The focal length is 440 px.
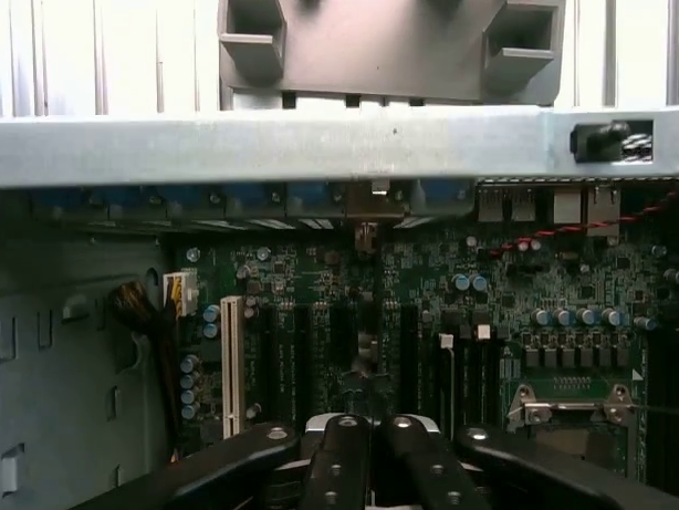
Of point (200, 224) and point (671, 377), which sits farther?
point (671, 377)

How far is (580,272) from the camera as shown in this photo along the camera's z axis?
0.817 feet

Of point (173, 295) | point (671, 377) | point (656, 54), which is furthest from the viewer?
point (656, 54)

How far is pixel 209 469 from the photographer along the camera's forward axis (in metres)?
0.087

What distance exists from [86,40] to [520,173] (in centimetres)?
28.9

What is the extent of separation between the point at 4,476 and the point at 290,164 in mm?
137

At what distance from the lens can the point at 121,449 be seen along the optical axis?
0.205 metres

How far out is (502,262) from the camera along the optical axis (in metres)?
0.251

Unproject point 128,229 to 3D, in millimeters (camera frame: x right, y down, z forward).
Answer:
(-92, -11, 189)

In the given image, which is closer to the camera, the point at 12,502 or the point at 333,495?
the point at 333,495

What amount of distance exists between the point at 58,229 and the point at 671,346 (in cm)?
31.6

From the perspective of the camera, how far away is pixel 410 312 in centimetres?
24.9

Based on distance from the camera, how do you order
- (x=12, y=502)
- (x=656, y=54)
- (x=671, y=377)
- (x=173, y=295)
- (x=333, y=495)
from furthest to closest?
(x=656, y=54) > (x=671, y=377) > (x=173, y=295) > (x=12, y=502) > (x=333, y=495)

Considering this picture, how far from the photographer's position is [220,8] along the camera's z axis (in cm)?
23.0

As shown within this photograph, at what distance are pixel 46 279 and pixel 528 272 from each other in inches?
8.88

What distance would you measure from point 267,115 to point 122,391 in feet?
0.553

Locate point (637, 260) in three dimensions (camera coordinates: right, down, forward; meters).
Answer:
(0.173, 0.003, 0.250)

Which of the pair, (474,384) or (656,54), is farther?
(656,54)

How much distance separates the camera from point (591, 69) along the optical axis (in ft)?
0.883

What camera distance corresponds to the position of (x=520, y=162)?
0.102 m

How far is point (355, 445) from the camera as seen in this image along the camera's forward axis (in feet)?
0.320

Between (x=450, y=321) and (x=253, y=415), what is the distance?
0.125m

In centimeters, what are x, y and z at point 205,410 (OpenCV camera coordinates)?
(-7.9, 9.2, 25.5)
